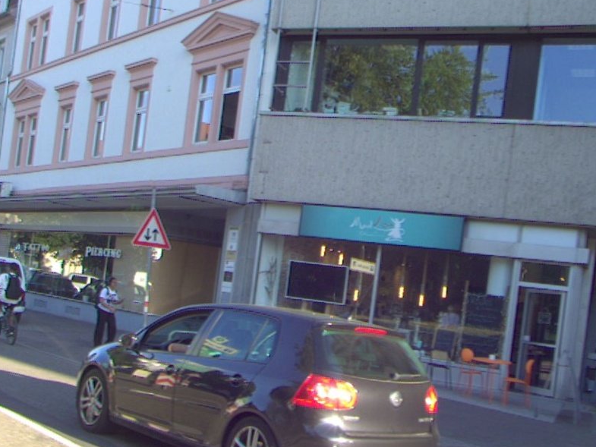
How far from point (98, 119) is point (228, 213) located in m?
9.13

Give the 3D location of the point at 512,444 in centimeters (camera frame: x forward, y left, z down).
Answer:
(993, -294, 290)

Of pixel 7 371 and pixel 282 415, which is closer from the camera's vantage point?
pixel 282 415

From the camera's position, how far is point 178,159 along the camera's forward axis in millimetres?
21502

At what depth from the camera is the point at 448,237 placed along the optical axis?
1592 centimetres

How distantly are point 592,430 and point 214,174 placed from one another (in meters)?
11.7

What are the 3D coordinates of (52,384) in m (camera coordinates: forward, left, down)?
(10.92, 3.60, 2.27)

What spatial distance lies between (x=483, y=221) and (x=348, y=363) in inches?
446

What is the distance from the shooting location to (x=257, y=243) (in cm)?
1828

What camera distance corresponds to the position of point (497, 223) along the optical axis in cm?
1590

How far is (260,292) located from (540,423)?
821 centimetres

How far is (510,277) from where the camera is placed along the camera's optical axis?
15.8 metres

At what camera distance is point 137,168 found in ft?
76.2

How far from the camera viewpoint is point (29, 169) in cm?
2959

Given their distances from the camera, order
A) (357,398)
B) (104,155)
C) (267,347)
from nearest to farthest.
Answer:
(357,398)
(267,347)
(104,155)

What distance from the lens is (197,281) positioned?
2236 centimetres

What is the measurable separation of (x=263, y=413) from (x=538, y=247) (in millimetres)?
11321

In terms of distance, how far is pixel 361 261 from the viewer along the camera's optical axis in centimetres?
1728

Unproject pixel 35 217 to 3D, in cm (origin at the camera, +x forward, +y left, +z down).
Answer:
(2809, 966, -17)

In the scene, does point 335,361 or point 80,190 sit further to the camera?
point 80,190

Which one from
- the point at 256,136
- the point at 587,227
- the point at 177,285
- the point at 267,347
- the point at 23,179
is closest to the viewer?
the point at 267,347

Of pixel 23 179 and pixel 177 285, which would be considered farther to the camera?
pixel 23 179

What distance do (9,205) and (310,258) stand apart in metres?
13.4
